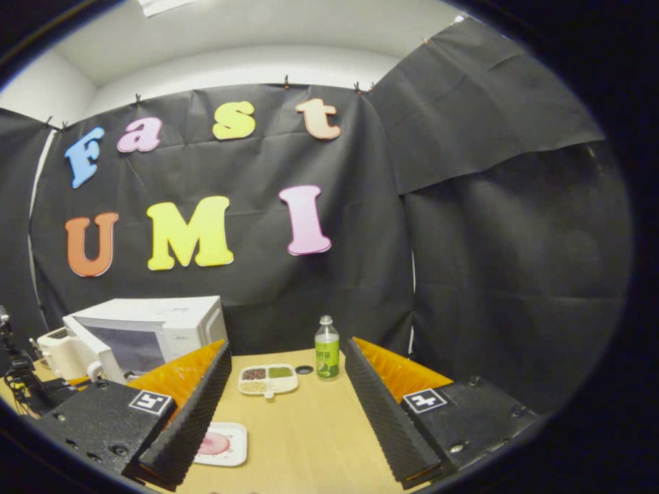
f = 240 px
Input: camera to the green bottle at (328, 349) distance pls
In m, please. Format: JSON
Output: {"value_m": 0.517}
Input: camera to the point at (383, 280) distance pls
In m, please. Format: JSON
Output: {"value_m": 0.894}
Input: camera to the point at (225, 295) distance pls
In m, please. Format: JSON
Output: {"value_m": 0.743}
Input: camera to the point at (253, 219) distance pls
In m, please. Format: JSON
Output: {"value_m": 0.801}
Input: camera to the point at (247, 221) distance pls
In m, please. Format: JSON
Output: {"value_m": 0.795}
Input: camera to the point at (312, 364) distance pls
In m, please. Format: JSON
Output: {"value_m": 0.631}
Input: Which is the more faraway one, the point at (269, 394) or the point at (86, 264)? Format: JSON
Output: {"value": "point at (86, 264)"}
